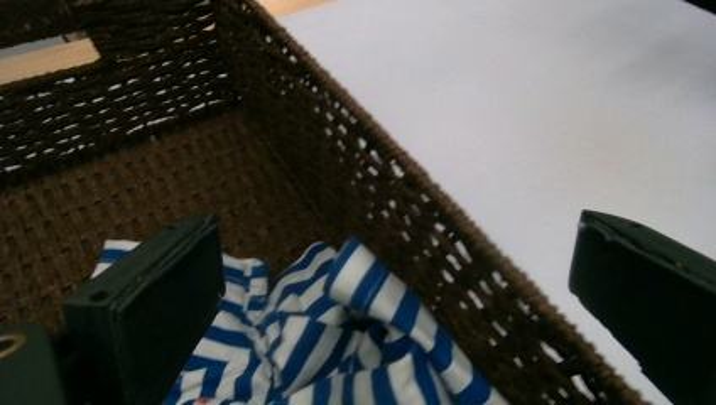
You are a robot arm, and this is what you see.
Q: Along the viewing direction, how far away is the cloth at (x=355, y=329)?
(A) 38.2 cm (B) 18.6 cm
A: (B)
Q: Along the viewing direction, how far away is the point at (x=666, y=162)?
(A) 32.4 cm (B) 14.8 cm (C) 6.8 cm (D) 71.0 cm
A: (A)
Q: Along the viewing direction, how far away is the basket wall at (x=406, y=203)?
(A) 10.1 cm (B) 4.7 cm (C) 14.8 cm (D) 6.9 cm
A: (C)
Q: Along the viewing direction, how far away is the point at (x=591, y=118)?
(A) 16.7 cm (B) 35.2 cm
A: (B)
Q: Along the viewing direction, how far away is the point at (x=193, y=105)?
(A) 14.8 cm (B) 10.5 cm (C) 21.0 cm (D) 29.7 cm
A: (D)
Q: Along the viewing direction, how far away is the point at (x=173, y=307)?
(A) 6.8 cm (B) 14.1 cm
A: (A)
